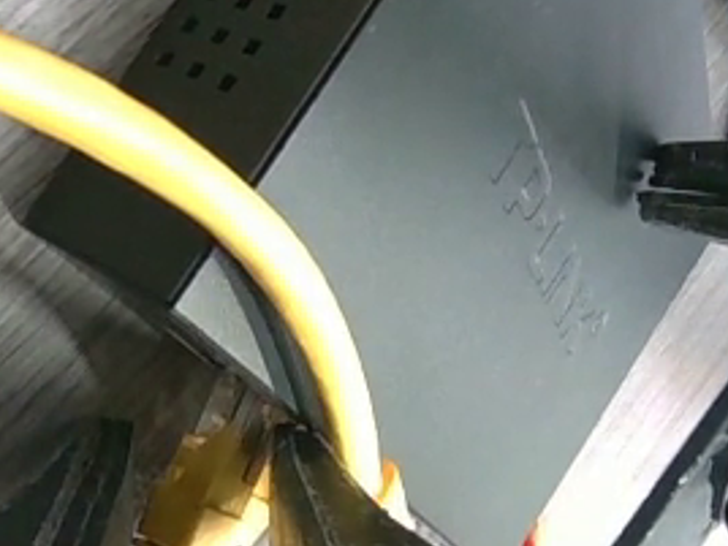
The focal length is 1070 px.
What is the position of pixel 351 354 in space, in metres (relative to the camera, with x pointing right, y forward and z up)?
(-0.002, 0.133, -0.010)

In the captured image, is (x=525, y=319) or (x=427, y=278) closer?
(x=427, y=278)

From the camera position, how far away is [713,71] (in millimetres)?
292

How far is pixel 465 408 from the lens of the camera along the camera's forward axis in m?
0.183

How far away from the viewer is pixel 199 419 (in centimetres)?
16.2

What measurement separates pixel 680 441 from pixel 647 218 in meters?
0.273

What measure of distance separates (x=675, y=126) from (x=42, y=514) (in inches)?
5.89

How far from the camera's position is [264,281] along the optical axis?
11.8 centimetres

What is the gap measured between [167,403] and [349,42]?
66mm

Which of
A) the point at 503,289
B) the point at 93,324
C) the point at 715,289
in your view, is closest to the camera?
the point at 93,324

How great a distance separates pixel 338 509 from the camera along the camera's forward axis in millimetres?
107

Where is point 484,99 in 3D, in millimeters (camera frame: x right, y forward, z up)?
(15, 145, 23)

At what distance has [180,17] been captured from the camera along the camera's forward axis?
12.6cm

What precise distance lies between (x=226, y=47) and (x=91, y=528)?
5.6 centimetres

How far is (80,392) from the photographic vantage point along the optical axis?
141 millimetres

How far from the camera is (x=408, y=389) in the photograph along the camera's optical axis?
16.2 centimetres

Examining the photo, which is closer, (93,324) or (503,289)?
(93,324)

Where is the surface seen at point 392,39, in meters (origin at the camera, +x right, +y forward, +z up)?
(0.003, 0.123, 0.026)

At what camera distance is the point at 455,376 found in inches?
6.86

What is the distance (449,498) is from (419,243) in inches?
2.53

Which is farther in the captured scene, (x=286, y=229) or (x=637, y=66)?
(x=637, y=66)

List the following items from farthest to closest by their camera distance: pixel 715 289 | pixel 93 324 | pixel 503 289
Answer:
pixel 715 289 → pixel 503 289 → pixel 93 324

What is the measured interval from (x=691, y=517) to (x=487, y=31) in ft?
1.457
